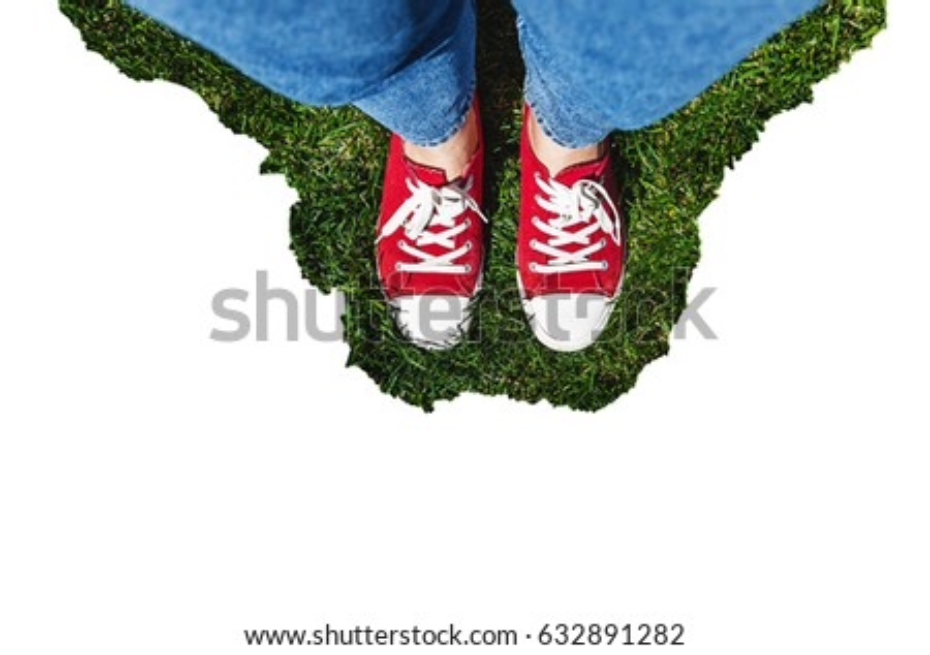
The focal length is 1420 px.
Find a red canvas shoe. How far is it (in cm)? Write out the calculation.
Location: (569, 248)
Edge pixels: (528, 106), (573, 350)
Size in the image = sqrt((573 - 528)^2 + (350 - 106)^2) = 248 px
True size: about 23.5 cm
Distance = focal length * true size / size in the image = 1420 * 23.5 / 248 = 134.6 cm
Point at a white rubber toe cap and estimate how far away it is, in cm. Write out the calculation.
Location: (569, 319)
Edge pixels: (530, 321), (608, 317)
Size in the image = sqrt((608 - 530)^2 + (321 - 317)^2) = 78 px
True size: about 7.5 cm
Distance = focal length * true size / size in the image = 1420 * 7.5 / 78 = 136.5 cm
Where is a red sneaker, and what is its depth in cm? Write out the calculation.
Location: (430, 246)
Edge pixels: (432, 348), (476, 108)
Size in the image = sqrt((476 - 432)^2 + (348 - 108)^2) = 244 px
True size: about 23.3 cm
Distance = focal length * true size / size in the image = 1420 * 23.3 / 244 = 135.6 cm
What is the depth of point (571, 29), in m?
0.89
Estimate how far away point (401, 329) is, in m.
1.40
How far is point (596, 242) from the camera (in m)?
1.35
